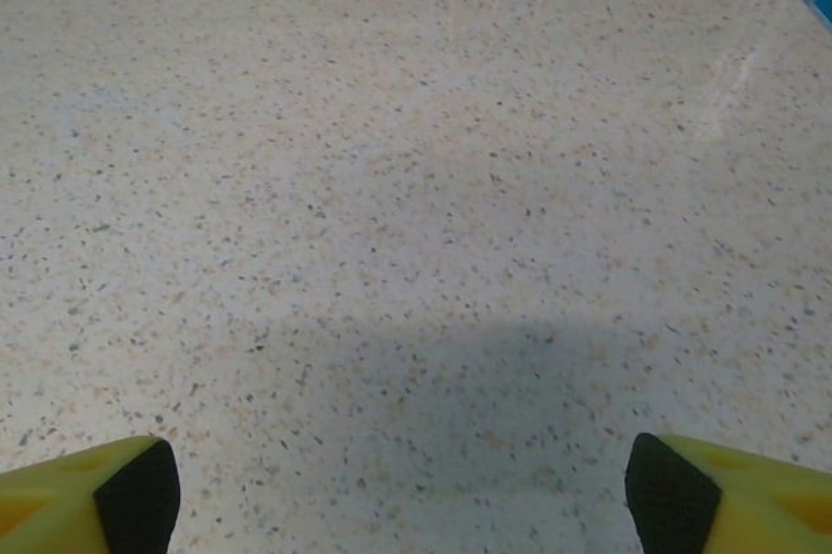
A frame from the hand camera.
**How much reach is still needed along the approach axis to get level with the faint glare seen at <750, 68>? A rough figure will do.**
about 10 inches

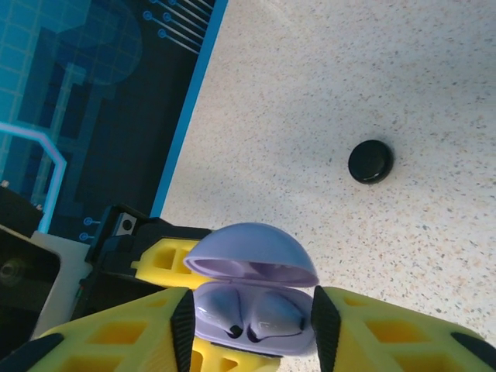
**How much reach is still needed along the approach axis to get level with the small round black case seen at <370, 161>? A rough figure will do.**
about 9 inches

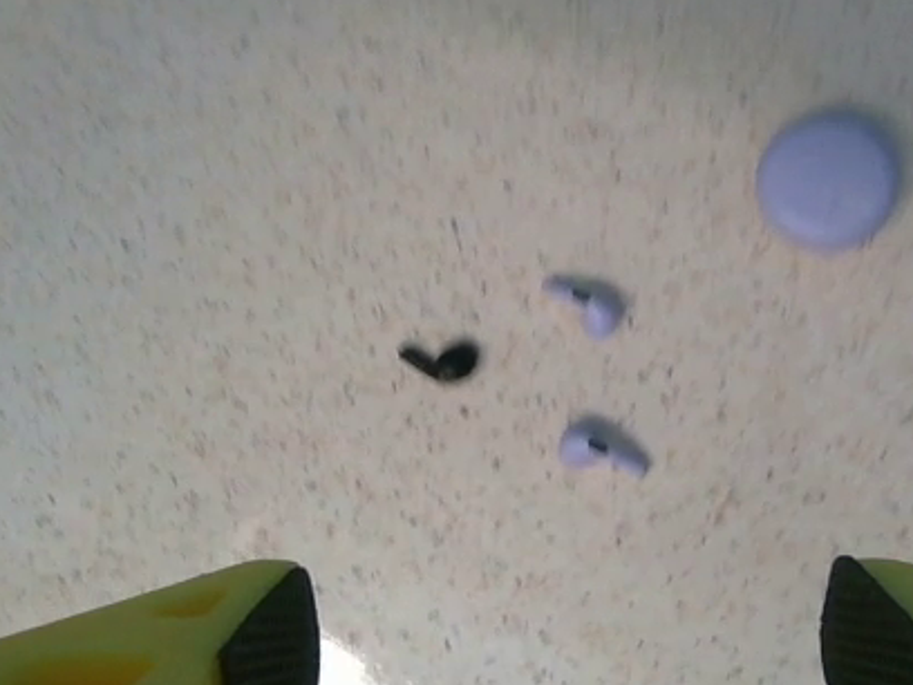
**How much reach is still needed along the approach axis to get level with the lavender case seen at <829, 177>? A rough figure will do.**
about 9 inches

